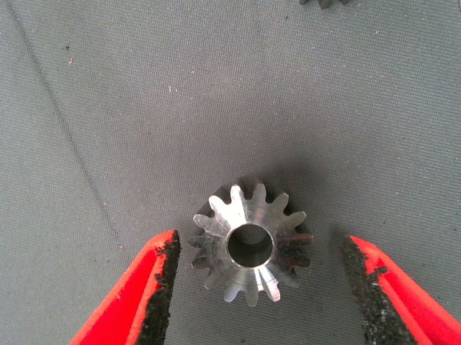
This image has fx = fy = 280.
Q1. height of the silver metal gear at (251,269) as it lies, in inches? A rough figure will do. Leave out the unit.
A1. 1

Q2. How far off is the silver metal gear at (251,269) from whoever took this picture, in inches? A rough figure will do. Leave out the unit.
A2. 4

